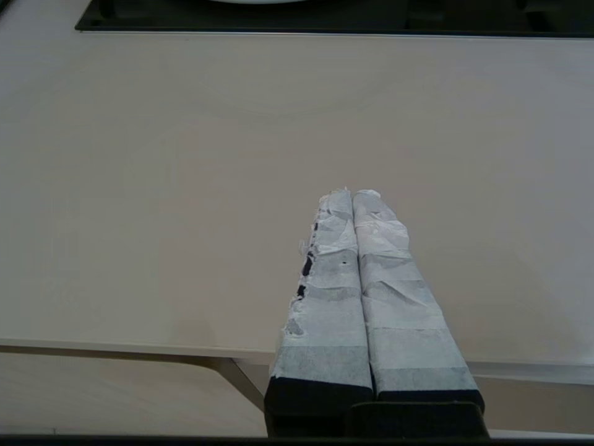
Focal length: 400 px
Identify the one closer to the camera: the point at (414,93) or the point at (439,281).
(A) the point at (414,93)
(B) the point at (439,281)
(B)
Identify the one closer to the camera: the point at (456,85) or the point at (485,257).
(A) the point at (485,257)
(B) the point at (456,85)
(A)
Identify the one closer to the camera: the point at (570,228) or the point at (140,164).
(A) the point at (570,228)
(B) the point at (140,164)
(A)
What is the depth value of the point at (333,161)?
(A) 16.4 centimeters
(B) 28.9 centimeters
(B)
